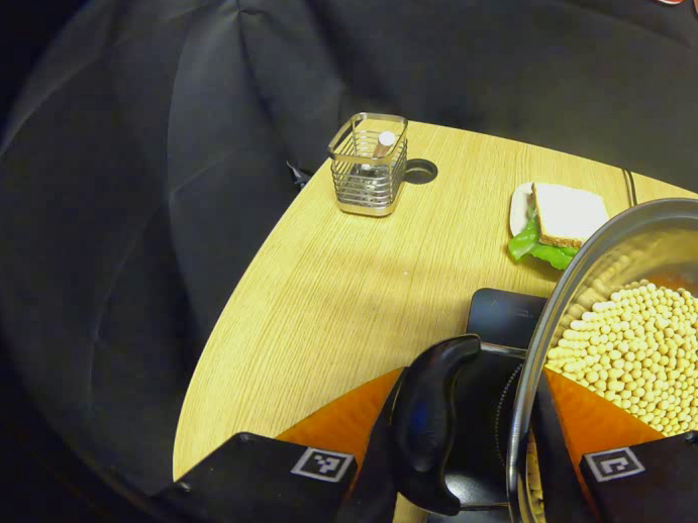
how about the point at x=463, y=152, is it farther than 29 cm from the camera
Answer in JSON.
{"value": true}

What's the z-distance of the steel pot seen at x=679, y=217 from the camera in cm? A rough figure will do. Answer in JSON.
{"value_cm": 11}

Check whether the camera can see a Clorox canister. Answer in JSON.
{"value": false}

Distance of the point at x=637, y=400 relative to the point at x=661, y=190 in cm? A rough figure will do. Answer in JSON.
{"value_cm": 58}

